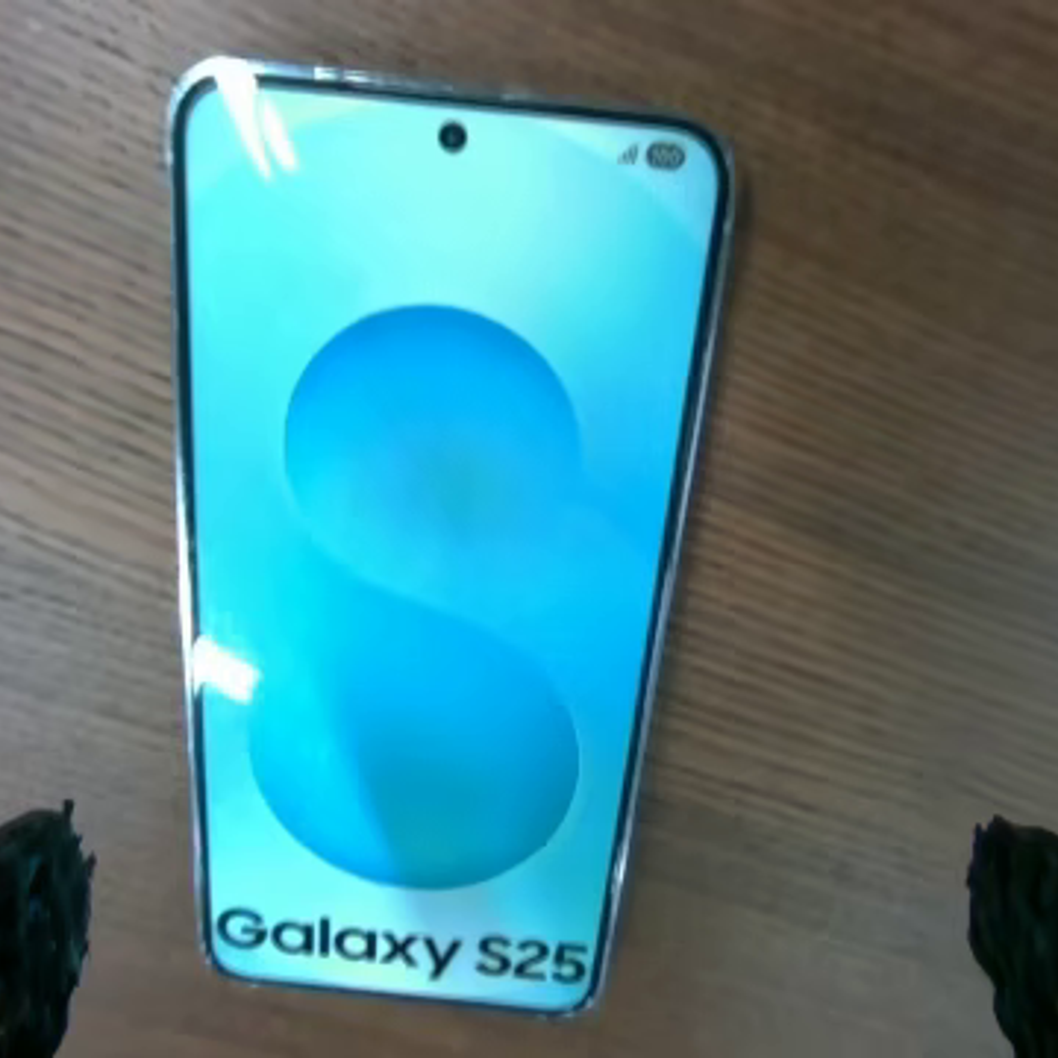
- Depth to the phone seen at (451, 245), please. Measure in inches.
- Approximately 4.8in
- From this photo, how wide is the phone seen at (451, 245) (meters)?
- Approximately 0.072m
